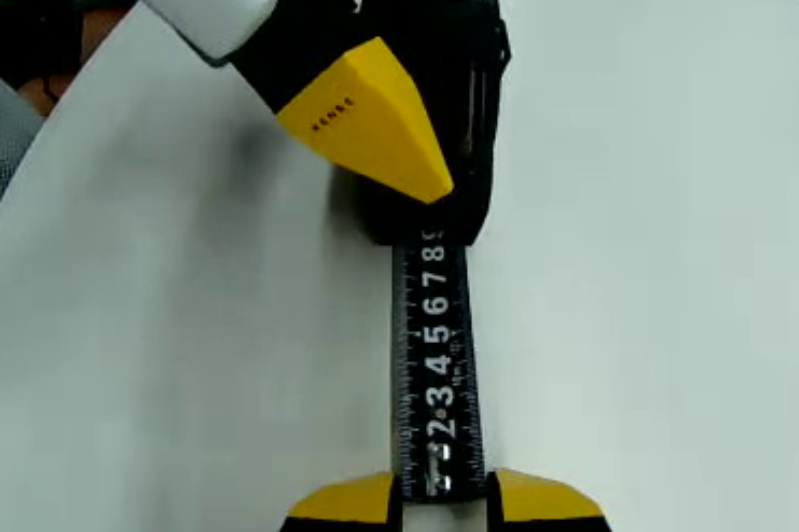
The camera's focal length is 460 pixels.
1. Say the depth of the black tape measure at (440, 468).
112 mm
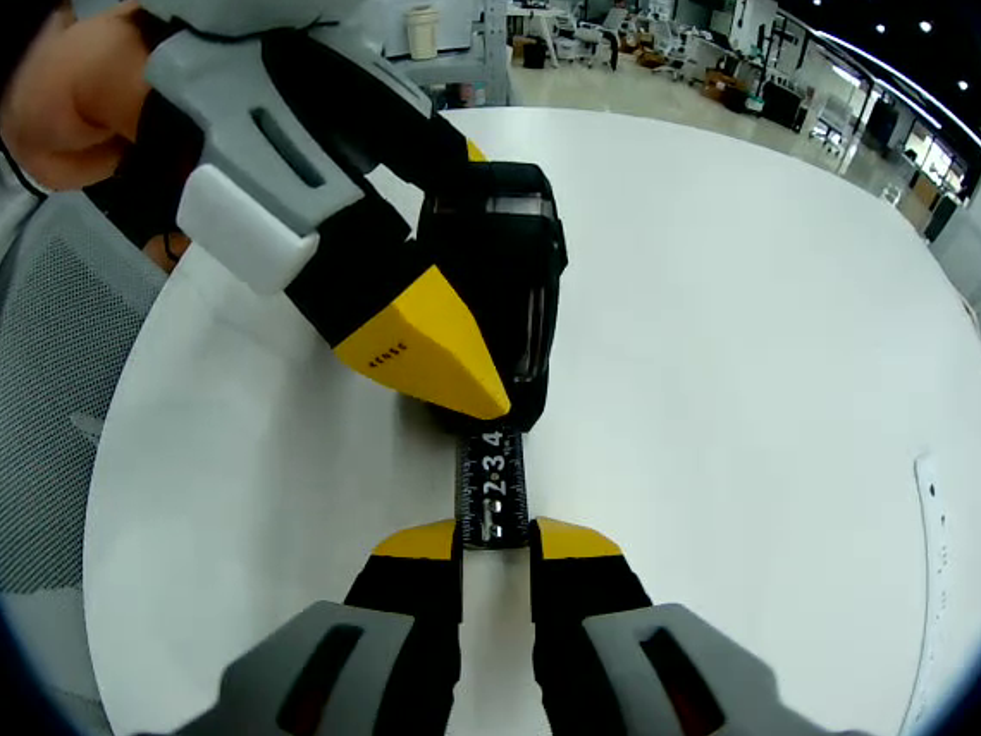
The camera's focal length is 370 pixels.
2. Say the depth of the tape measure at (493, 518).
111 mm
